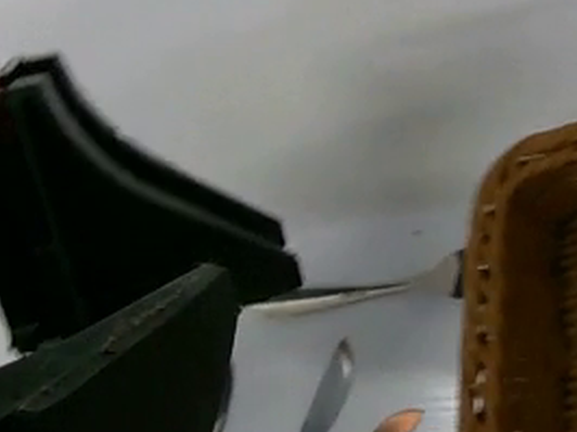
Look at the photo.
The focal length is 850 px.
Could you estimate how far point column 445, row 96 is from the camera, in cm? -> 42 centimetres or so.
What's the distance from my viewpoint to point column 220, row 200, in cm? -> It's 37 centimetres away.
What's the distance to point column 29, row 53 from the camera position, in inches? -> Maybe 25 inches.
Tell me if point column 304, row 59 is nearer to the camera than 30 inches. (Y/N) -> Y.
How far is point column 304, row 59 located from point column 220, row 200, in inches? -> I'd say 6 inches.
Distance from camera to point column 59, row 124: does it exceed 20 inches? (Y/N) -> N.
